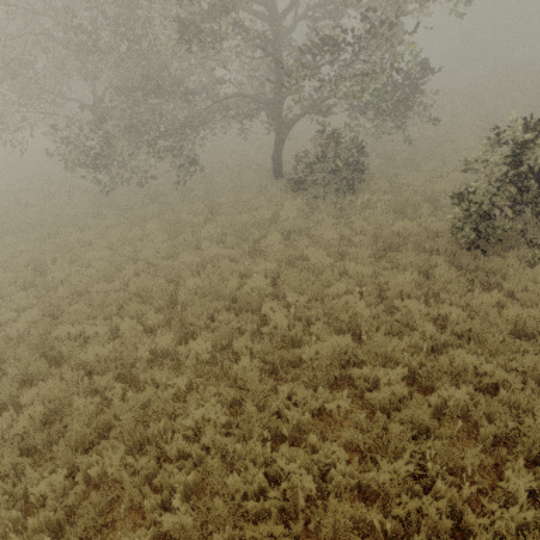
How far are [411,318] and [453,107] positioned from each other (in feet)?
88.1

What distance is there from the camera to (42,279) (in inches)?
472

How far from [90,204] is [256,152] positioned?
10819 mm

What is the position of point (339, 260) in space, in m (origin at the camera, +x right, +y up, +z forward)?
(1.70, 0.22, 12.04)

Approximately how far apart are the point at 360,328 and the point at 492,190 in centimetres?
437

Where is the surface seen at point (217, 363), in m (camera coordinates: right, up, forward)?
(-1.02, -1.76, 8.33)

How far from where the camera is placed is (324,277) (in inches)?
407

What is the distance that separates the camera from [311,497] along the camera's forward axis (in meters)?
5.55

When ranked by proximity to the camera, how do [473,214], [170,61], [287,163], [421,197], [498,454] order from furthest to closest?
[287,163], [170,61], [421,197], [473,214], [498,454]

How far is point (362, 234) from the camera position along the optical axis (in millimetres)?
13093

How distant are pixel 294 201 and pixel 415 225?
13.9 ft

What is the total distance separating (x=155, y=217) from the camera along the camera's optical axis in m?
17.1

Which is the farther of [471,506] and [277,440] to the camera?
[277,440]

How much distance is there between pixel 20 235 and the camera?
16.1 m

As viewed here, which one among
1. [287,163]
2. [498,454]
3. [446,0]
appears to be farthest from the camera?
[287,163]

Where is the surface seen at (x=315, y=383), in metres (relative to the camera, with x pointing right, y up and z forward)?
(0.69, -1.85, 7.44)

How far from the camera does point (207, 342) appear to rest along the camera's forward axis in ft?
25.5

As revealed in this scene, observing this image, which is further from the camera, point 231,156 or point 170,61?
point 231,156

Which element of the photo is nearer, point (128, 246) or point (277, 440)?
point (277, 440)

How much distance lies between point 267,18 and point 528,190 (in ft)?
34.9

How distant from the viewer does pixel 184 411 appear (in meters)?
6.67

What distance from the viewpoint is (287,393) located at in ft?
23.7
